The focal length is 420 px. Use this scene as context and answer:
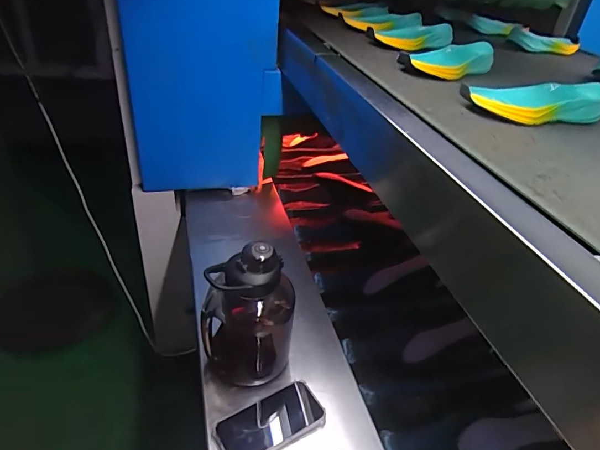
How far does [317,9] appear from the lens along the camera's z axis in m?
1.05

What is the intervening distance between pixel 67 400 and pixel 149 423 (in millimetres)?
349

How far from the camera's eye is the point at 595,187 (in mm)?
391

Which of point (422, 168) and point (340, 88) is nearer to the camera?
point (340, 88)

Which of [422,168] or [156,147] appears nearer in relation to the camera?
[422,168]

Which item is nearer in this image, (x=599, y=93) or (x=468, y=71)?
(x=599, y=93)

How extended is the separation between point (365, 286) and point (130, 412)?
1355 millimetres

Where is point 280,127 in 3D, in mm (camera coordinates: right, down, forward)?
(-50, -251, 1087)

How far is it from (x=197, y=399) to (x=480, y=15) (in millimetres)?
1721

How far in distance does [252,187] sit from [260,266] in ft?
2.02

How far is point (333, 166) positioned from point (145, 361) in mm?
1195

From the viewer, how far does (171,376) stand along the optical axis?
1809 millimetres

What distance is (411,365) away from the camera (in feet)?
2.46

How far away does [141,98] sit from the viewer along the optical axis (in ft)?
4.42

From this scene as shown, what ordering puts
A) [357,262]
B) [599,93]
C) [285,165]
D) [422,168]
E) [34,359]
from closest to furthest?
[599,93] → [422,168] → [357,262] → [285,165] → [34,359]

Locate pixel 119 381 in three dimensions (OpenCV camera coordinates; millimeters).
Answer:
(-764, 661, 1804)

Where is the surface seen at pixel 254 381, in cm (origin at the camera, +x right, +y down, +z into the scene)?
(-6.9, 24.0, 64.6)

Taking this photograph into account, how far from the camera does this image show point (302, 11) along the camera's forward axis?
1024 mm

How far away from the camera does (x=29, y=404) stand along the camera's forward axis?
1750 mm

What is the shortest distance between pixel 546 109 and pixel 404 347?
19.18 inches

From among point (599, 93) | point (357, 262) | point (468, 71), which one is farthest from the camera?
point (357, 262)

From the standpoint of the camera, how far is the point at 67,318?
190.4cm

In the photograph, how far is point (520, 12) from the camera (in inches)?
45.09
